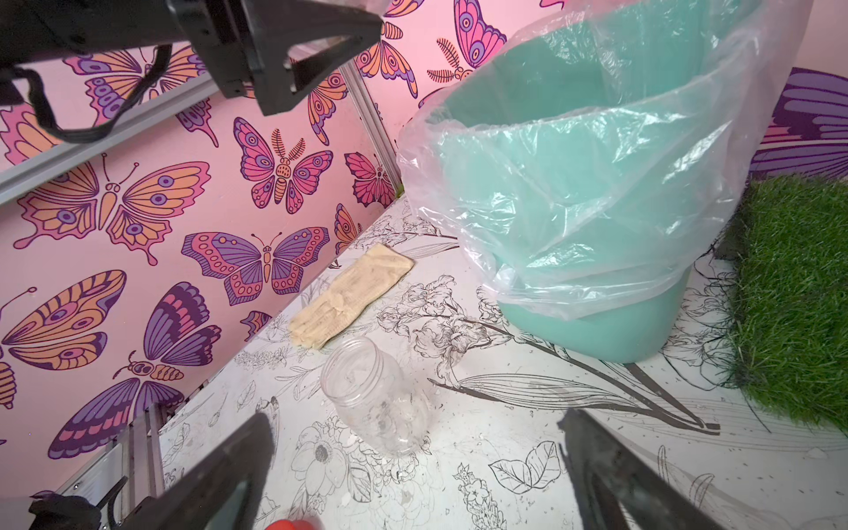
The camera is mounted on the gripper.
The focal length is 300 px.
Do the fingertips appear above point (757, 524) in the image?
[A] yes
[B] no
[A] yes
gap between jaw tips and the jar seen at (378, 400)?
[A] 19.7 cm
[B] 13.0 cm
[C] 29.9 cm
[A] 19.7 cm
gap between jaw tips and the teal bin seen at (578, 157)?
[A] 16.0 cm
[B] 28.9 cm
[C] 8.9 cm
[A] 16.0 cm
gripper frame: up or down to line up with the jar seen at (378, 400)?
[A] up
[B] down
[B] down
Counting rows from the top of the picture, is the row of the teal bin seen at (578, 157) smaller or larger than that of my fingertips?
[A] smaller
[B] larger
[A] smaller
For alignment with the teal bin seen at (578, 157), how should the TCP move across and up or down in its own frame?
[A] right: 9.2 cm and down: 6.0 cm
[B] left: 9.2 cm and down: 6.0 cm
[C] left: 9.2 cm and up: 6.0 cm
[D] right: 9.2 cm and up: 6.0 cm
[D] right: 9.2 cm and up: 6.0 cm
